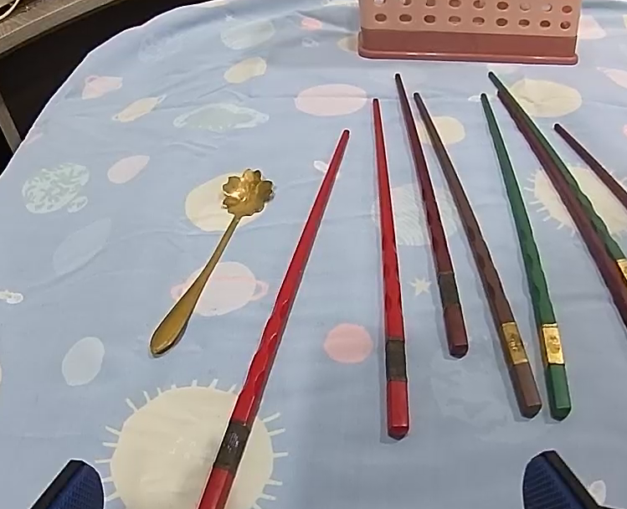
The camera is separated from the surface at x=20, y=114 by 577 mm.
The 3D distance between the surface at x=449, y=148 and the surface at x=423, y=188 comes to 48 mm.
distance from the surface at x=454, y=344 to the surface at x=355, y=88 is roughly 224 mm
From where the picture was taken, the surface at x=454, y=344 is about 195 mm away.
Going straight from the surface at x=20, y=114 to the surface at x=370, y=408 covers 613 mm.
